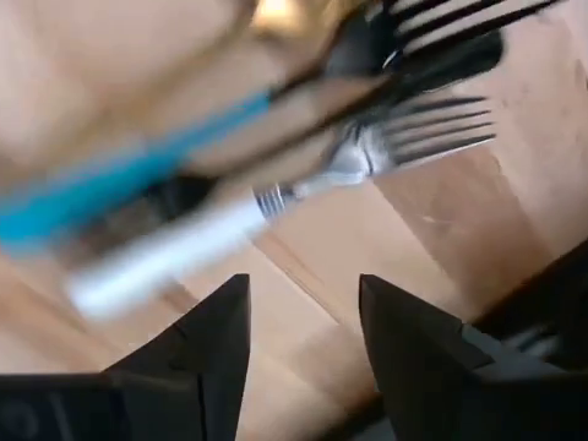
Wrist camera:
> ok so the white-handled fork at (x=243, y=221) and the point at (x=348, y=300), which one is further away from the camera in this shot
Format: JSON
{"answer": "point at (x=348, y=300)"}
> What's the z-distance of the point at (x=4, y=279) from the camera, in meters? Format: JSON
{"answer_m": 0.159}
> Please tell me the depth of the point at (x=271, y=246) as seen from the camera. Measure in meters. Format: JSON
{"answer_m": 0.173}
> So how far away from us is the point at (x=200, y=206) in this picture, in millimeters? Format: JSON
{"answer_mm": 160}
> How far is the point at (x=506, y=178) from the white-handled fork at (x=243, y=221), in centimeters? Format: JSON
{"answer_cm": 11.7}
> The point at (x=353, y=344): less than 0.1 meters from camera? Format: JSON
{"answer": false}
